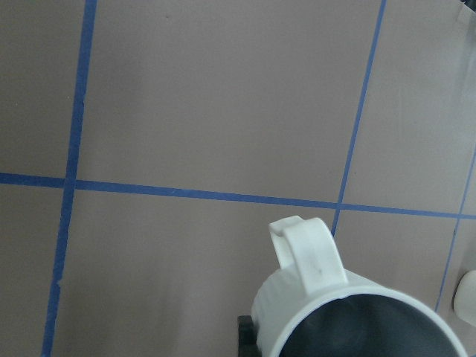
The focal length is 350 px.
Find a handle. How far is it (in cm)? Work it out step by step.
Pixel: (303, 243)
Opposite edges: (294, 215), (319, 289)
Size in the image = √((319 − 294)² + (289 − 215)²) = 78 px
Physical size ≈ 4.0 cm
Depth = focal length × physical size ÷ size in the image = 350 × 4.0 ÷ 78 = 17.9 cm
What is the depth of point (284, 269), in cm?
20.1
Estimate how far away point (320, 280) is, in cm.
16.3
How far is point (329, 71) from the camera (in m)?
0.493
